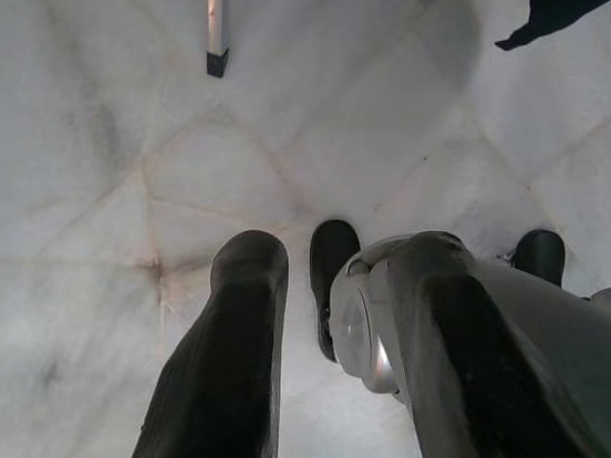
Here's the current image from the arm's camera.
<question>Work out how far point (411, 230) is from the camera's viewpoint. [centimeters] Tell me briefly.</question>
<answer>Approximately 61.1 cm.</answer>
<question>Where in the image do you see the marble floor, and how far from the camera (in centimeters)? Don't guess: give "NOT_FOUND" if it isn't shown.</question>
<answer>(83, 191), 59.1 cm</answer>
